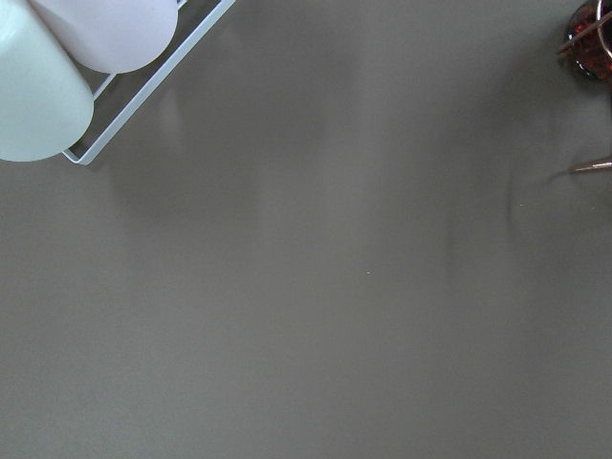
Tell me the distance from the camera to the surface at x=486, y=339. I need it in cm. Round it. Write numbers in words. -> Thirty-five centimetres.
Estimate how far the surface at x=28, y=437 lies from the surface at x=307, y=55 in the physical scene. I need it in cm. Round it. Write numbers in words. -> Thirty-nine centimetres.
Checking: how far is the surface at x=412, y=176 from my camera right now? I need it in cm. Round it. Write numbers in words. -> Thirty-five centimetres.
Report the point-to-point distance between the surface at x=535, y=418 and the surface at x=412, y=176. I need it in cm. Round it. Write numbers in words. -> Twenty-two centimetres.
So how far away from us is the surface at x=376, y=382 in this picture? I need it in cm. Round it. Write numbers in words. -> Thirty-six centimetres.
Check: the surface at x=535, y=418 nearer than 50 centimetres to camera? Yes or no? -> Yes.
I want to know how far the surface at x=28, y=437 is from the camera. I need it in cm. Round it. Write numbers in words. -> Thirty-seven centimetres.
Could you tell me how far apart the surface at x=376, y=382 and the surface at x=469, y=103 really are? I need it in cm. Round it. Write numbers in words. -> Twenty-three centimetres.
